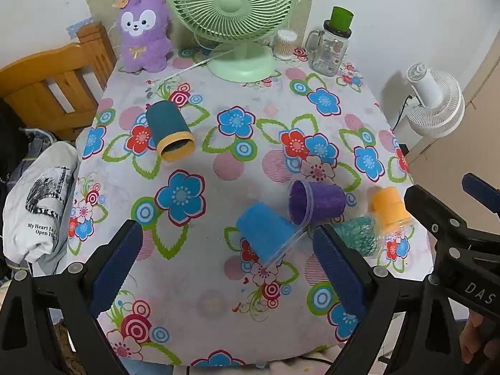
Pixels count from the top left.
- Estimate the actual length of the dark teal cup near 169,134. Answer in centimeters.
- 11.3 cm
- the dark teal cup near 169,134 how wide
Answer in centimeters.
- 6.4 cm
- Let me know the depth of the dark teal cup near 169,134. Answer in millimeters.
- 346 mm
